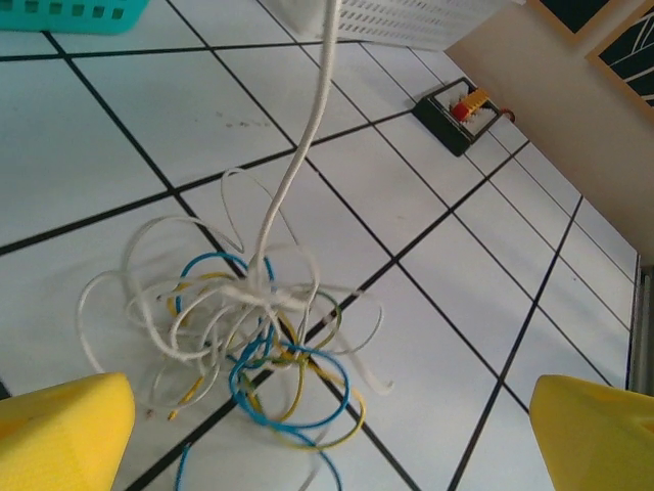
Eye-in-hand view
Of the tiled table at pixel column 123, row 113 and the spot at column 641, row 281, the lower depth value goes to the tiled table at pixel column 123, row 113.
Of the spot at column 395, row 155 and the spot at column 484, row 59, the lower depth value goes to the spot at column 395, row 155.
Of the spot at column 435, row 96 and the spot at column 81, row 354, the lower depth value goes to the spot at column 81, row 354.
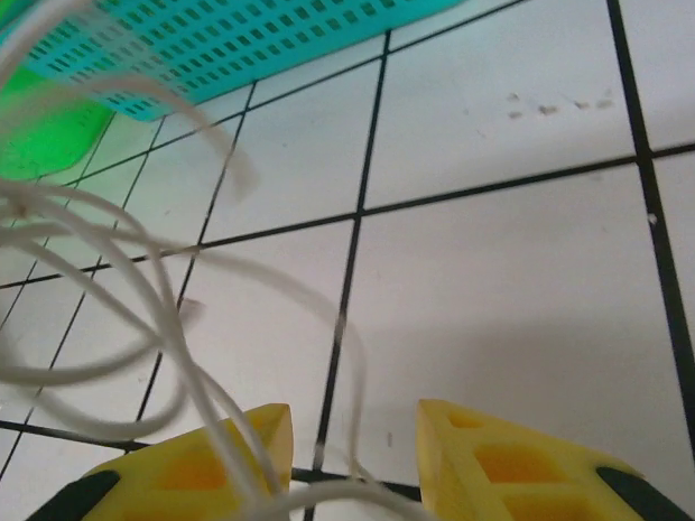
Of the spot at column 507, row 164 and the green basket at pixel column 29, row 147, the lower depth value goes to the spot at column 507, row 164.
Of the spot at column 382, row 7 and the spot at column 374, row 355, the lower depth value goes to the spot at column 374, row 355.
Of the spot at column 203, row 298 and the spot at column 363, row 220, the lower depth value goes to the spot at column 363, row 220.
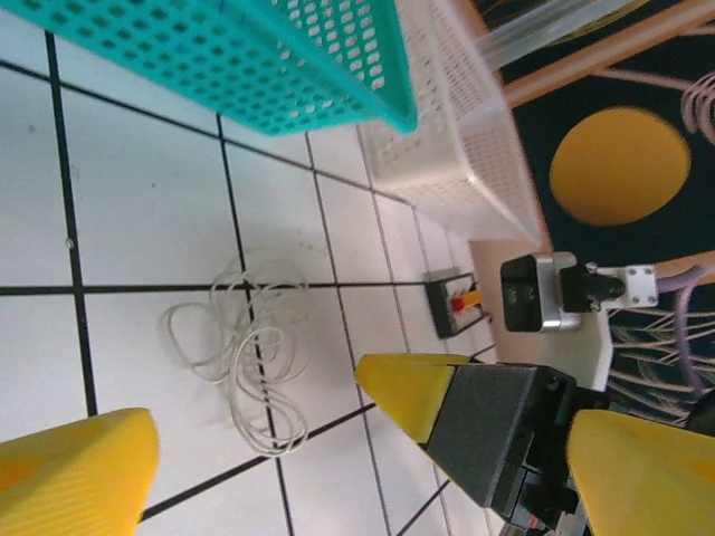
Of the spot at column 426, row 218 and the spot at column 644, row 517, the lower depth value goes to the spot at column 644, row 517.
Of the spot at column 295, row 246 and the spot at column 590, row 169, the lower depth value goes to the spot at column 295, row 246.
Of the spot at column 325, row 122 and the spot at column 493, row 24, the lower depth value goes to the spot at column 325, row 122.
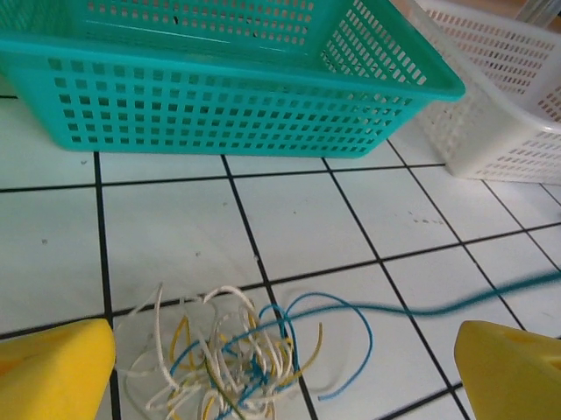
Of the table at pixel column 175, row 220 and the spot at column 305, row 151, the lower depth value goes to the table at pixel column 175, row 220.
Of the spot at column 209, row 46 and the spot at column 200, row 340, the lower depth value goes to the spot at column 200, row 340.
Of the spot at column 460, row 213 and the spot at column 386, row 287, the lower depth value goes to the spot at column 386, row 287.
